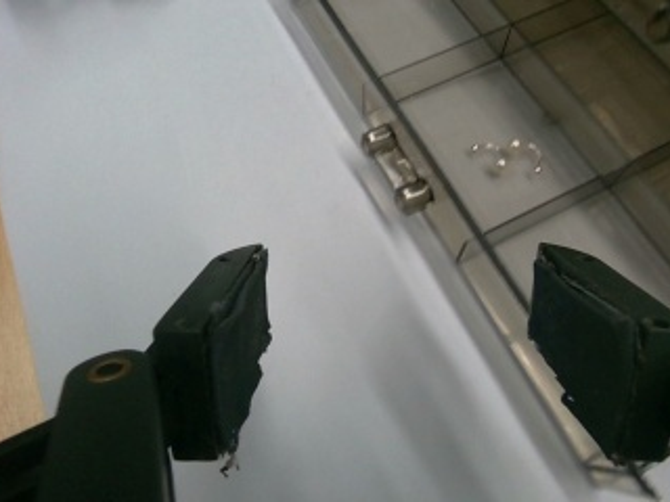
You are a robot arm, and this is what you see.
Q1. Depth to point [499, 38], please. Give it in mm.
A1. Measured from the camera, point [499, 38] is 195 millimeters away.

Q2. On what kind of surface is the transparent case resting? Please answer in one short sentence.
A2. It is resting on a smooth, pale surface.

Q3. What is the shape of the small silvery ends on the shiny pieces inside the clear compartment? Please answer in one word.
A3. Round

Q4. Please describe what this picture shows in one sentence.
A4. Two dark, worn gripper fingers are held over a pale surface beside a transparent compartmented case that has a metallic fitting on its side and some small shiny pieces inside.

